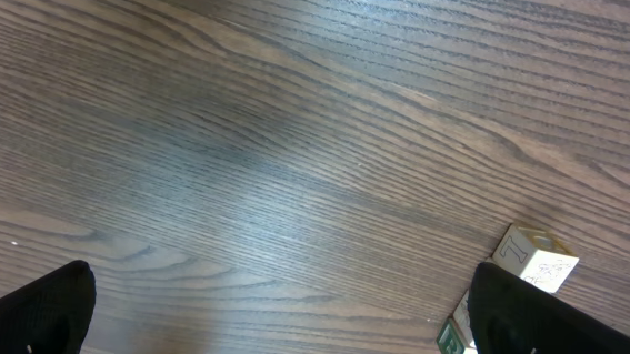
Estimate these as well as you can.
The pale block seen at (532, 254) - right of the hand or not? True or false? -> true
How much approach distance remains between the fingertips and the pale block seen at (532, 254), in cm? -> about 10.7cm
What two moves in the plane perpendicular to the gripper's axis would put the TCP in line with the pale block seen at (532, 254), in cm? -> 16.5cm right, 8.5cm down
